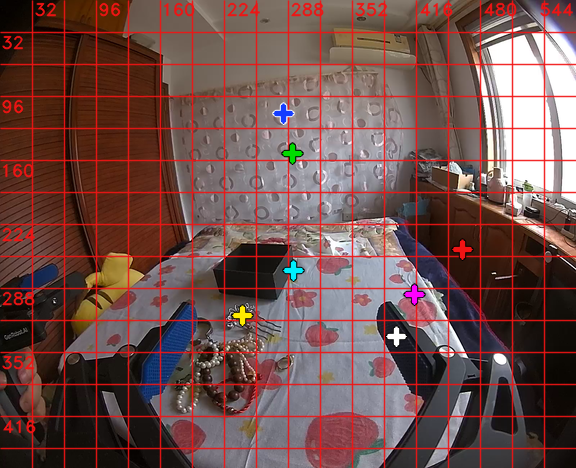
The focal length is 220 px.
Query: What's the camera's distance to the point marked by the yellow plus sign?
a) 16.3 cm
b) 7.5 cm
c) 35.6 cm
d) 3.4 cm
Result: c
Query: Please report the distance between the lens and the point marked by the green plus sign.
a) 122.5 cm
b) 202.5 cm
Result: b
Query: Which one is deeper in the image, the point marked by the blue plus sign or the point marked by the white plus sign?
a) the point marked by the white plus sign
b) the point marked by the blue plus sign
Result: b
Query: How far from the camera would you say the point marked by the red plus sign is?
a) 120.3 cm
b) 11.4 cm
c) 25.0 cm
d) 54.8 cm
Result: a
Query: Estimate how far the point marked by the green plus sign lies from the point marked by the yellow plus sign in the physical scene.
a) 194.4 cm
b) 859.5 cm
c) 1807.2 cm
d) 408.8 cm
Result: a
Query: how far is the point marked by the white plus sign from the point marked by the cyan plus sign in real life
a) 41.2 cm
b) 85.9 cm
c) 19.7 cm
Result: a
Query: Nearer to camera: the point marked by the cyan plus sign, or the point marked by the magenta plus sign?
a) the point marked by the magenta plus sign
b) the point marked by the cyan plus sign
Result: a
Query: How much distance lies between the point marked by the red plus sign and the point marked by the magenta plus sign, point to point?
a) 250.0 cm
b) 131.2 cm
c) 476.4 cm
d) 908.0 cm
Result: b
